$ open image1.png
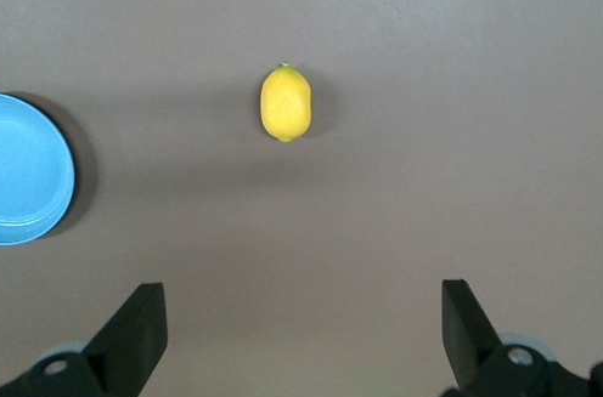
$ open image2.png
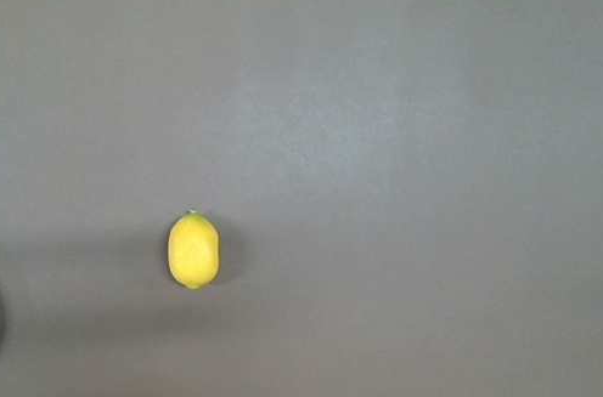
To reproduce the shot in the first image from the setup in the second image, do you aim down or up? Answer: down
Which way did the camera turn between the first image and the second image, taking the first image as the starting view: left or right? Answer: right
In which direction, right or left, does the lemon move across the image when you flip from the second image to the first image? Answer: right
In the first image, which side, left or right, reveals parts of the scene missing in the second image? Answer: left
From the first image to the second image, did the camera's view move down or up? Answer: up
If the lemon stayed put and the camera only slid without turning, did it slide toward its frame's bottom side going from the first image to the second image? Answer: no
